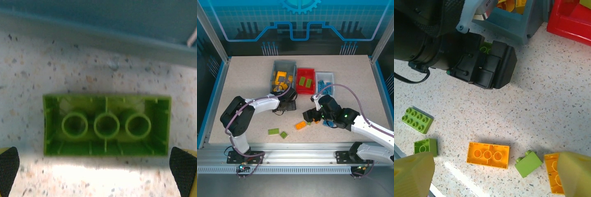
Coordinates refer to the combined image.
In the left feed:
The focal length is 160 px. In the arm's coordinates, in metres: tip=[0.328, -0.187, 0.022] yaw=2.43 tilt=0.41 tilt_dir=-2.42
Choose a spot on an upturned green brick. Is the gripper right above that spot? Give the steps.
Upturned green brick: pixel (107, 125)
Spot straight below the gripper: (93, 149)
Offset right in the picture ≈ 0.007 m
Offset up in the picture ≈ 0.018 m
Picture right, in the arm's axes = (cos(yaw), sin(yaw)) = (cos(2.43), sin(2.43)) = (-0.757, 0.653)
Picture up, in the arm's axes = (-sin(yaw), cos(yaw)) = (-0.653, -0.757)
Move = offset right * picture right + offset up * picture up = 0.007 * (-0.757, 0.653) + 0.018 * (-0.653, -0.757) = (-0.017, -0.009) m
Target = tip + move = (0.328, -0.187) + (-0.017, -0.009) = (0.311, -0.196) m
Distance to move = sqrt((-0.017)^2 + (-0.009)^2) = 0.019 m
Lined up (within 0.02 m)? 0.019 < 0.02, so yes
